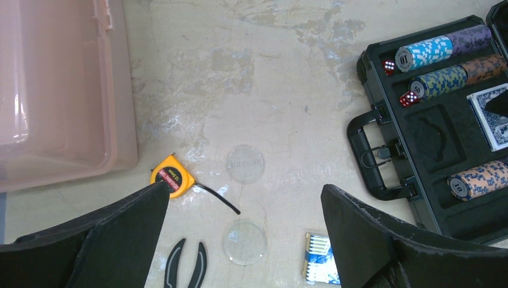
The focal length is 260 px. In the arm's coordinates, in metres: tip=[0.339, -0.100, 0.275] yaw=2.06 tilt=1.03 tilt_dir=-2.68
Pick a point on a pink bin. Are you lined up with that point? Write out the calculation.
Pink bin: pixel (67, 126)
Going straight down, the gripper lands at: (245, 193)
Error right in the picture ≈ -0.165 m
Error up in the picture ≈ 0.057 m
Picture right, in the arm's axes = (cos(yaw), sin(yaw)) = (cos(2.06), sin(2.06)) = (-0.470, 0.883)
Picture up, in the arm's axes = (-sin(yaw), cos(yaw)) = (-0.883, -0.470)
Move = error right · picture right + error up · picture up = -0.165 · (-0.470, 0.883) + 0.057 · (-0.883, -0.470) = (0.027, -0.172) m
Target = tip + move = (0.339, -0.100) + (0.027, -0.172) = (0.366, -0.272) m
Length of the move = √(0.027² + (-0.172)²) = 0.174 m
Lined up (within 0.02 m)? 0.174 ≥ 0.02, so no
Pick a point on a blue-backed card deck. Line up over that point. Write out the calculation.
Blue-backed card deck: pixel (492, 122)
Going straight down, the gripper lands at: (245, 193)
Error right in the picture ≈ 0.368 m
Error up in the picture ≈ 0.102 m
Picture right, in the arm's axes = (cos(yaw), sin(yaw)) = (cos(2.06), sin(2.06)) = (-0.470, 0.883)
Picture up, in the arm's axes = (-sin(yaw), cos(yaw)) = (-0.883, -0.470)
Move = error right · picture right + error up · picture up = 0.368 · (-0.470, 0.883) + 0.102 · (-0.883, -0.470) = (-0.263, 0.277) m
Target = tip + move = (0.339, -0.100) + (-0.263, 0.277) = (0.076, 0.177) m
Length of the move = √((-0.263)² + 0.277²) = 0.382 m
Lined up before the move (within 0.02 m)? 0.382 ≥ 0.02, so no
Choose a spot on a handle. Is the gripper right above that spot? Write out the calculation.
Handle: pixel (383, 193)
Going straight down, the gripper lands at: (245, 193)
Error right in the picture ≈ 0.212 m
Error up in the picture ≈ -0.001 m
Picture right, in the arm's axes = (cos(yaw), sin(yaw)) = (cos(2.06), sin(2.06)) = (-0.470, 0.883)
Picture up, in the arm's axes = (-sin(yaw), cos(yaw)) = (-0.883, -0.470)
Move = error right · picture right + error up · picture up = 0.212 · (-0.470, 0.883) + (-0.001) · (-0.883, -0.470) = (-0.099, 0.188) m
Target = tip + move = (0.339, -0.100) + (-0.099, 0.188) = (0.240, 0.088) m
Length of the move = √((-0.099)² + 0.188²) = 0.212 m
Lined up (within 0.02 m)? 0.212 ≥ 0.02, so no
